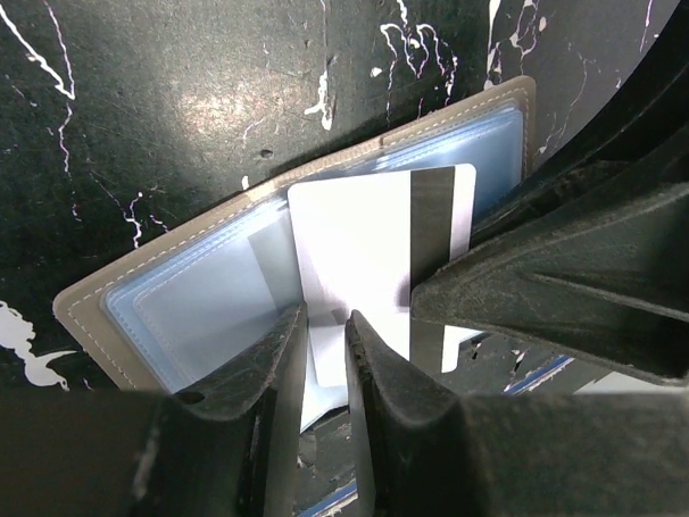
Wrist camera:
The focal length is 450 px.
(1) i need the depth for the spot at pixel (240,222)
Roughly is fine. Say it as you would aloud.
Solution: Thirteen centimetres.
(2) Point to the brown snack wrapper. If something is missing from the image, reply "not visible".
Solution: not visible
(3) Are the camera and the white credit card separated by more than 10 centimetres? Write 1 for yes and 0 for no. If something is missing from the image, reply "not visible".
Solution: 1.
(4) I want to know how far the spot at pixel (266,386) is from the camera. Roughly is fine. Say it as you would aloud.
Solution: Eight centimetres.
